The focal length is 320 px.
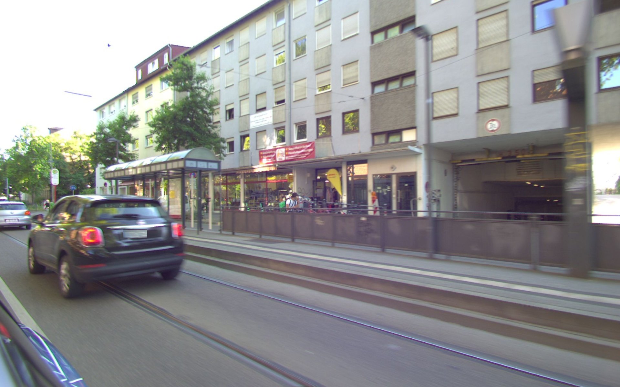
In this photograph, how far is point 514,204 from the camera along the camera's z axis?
34224mm

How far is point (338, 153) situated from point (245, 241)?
11.2 metres

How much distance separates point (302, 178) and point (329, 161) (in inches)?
173

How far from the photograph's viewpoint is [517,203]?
34.9 m

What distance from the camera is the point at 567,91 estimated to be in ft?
15.8

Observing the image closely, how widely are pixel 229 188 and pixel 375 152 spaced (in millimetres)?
16361

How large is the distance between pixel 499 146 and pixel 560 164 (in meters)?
8.77

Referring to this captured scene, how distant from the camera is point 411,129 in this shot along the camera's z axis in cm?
1636

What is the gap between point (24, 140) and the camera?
53393 mm

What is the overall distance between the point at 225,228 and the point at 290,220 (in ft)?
10.4

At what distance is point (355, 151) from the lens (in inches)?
727

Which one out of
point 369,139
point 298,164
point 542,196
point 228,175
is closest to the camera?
point 369,139

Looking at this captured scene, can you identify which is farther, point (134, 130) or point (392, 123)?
point (134, 130)

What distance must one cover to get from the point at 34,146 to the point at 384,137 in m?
60.5

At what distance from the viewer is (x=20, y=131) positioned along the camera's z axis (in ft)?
170

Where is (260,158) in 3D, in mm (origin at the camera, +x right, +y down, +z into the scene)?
(-3027, -2258, 22011)

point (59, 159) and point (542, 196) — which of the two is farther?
point (59, 159)

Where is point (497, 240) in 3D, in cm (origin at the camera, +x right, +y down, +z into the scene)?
(348, 84, 582)

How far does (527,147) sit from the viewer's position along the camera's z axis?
1678 cm

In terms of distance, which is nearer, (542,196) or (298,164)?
(298,164)

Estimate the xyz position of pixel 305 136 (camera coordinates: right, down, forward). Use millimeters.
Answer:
(43, -3576, 21312)

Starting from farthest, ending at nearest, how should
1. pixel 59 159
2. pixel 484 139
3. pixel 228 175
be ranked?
pixel 59 159
pixel 228 175
pixel 484 139

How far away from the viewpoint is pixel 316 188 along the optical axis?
2548 centimetres
